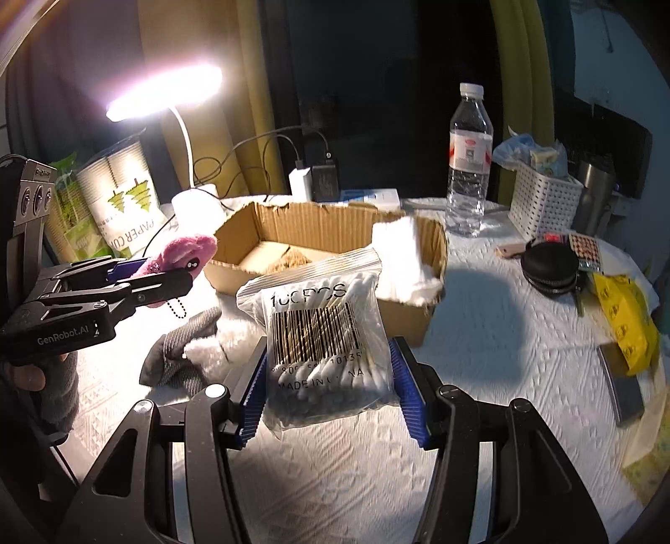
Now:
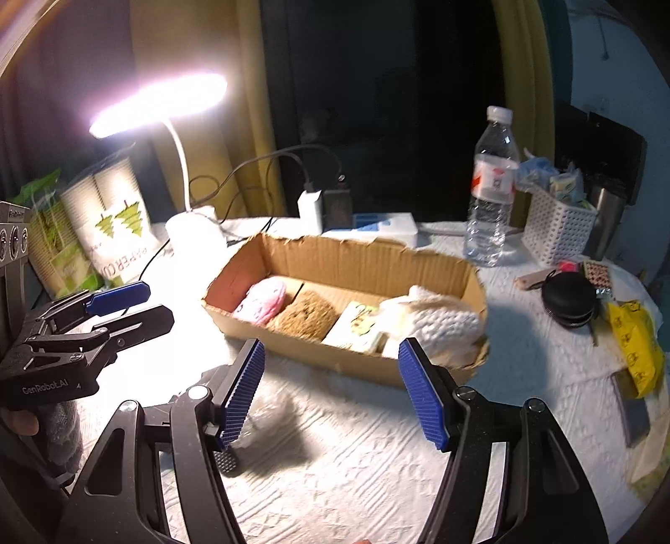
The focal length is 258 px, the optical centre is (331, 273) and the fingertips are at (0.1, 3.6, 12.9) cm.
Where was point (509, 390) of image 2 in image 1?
[480, 346]
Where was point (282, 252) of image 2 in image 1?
[271, 219]
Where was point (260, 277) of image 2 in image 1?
[252, 244]
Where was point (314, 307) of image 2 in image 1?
[295, 262]
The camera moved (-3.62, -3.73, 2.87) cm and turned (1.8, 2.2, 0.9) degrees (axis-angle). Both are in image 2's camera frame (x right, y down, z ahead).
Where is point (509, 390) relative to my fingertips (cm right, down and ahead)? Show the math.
In image 1: (480, 346)
Lens distortion: too large to triangulate
Estimated depth ≈ 18.6 cm
Right of the camera ≈ 17.3 cm
Down from the camera ≈ 11.4 cm
Offset = (right, down, depth) - fingertips = (17.3, 11.4, 18.6) - (0.1, 3.6, 12.9) = (17.2, 7.8, 5.7) cm
Between the fingers? no
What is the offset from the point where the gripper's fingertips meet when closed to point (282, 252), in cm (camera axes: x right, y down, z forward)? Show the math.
In image 1: (271, 219)
Lens distortion: too large to triangulate
Estimated depth ≈ 32.0 cm
Right of the camera = (x - centre x) * depth / focal length = (282 - 331) * 32.0 / 258 = -6.1 cm
Down from the camera = (y - centre y) * depth / focal length = (252 - 273) * 32.0 / 258 = -2.6 cm
Offset = (right, down, depth) - fingertips = (-6.1, -2.6, 32.0) - (0.1, 3.6, 12.9) = (-6.2, -6.2, 19.1) cm
Between the fingers? no
